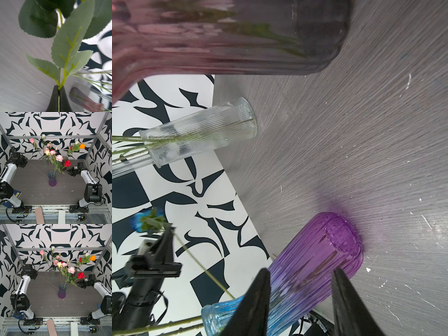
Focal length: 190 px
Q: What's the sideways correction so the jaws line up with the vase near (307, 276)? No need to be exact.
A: 0.01 m right
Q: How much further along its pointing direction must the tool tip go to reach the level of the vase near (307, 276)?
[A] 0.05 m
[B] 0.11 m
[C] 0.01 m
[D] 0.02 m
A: B
